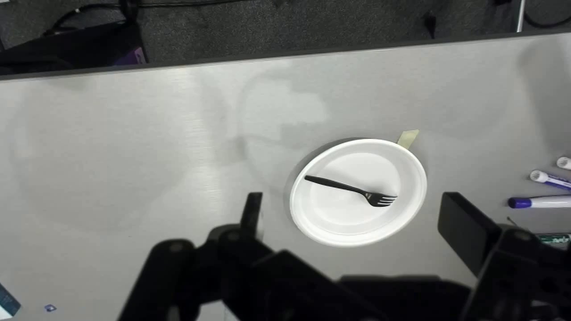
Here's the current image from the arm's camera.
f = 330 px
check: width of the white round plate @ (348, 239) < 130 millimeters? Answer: No.
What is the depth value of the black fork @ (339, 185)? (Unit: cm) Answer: 52.8 centimeters.
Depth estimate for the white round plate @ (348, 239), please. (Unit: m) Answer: 0.595 meters.
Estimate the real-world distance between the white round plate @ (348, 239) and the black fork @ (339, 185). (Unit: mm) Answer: 125 millimeters.
